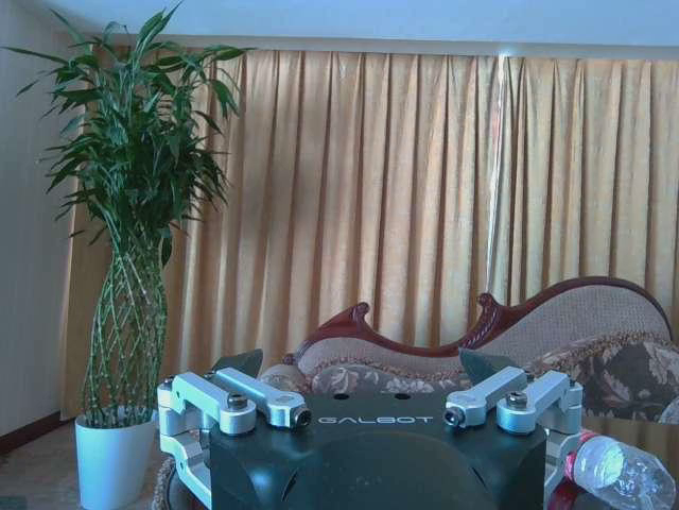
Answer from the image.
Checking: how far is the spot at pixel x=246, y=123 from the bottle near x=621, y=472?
2.51 m
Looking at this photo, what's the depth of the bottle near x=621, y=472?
0.40 m
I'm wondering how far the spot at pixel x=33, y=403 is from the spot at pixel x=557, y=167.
3.27 m
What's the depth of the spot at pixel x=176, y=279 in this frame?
2.51 m
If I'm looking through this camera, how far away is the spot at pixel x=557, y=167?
2.44 m
